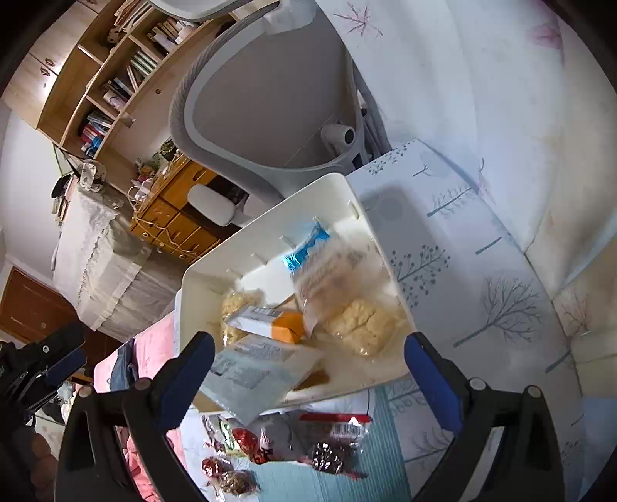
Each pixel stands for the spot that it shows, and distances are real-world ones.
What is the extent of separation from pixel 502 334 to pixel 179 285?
160.7 centimetres

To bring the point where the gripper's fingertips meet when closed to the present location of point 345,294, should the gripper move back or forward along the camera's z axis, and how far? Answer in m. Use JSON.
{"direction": "forward", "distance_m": 0.130}

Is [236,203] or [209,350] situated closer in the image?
[209,350]

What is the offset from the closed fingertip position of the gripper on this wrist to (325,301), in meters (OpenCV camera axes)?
(0.016, 0.002, 0.128)

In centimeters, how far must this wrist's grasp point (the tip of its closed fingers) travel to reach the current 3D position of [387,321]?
13.0

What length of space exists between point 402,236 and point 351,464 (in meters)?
0.293

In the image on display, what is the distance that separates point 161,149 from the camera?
1.044 meters

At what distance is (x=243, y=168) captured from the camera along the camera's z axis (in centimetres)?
38.9

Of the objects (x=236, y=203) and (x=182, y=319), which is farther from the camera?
(x=236, y=203)

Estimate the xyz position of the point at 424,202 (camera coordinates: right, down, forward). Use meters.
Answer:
(0.159, -0.089, 0.292)

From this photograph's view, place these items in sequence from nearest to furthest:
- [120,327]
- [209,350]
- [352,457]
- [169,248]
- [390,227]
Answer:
[209,350] → [352,457] → [390,227] → [169,248] → [120,327]

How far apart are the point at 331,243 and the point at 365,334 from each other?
115 mm

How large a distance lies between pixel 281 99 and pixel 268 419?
496mm

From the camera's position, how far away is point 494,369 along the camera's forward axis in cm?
17.1

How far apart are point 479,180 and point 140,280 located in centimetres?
169.1

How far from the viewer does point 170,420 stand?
6.1 cm

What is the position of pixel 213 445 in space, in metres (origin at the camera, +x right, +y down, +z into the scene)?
(-0.161, 0.298, 0.287)

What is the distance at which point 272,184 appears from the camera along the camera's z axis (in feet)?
1.531

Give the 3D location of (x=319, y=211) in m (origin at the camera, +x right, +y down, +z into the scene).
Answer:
(0.014, -0.076, 0.327)

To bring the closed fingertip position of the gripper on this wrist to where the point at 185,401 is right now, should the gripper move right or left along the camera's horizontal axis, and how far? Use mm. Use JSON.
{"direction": "left", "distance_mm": 52}

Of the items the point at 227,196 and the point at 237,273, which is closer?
the point at 237,273

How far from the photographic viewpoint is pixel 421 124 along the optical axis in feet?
0.972

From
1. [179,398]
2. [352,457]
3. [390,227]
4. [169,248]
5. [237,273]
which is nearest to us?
[179,398]

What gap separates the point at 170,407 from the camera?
6.4 centimetres

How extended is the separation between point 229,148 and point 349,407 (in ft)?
1.349

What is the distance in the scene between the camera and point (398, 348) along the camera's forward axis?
0.228 m

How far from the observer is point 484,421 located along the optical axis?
0.046 m
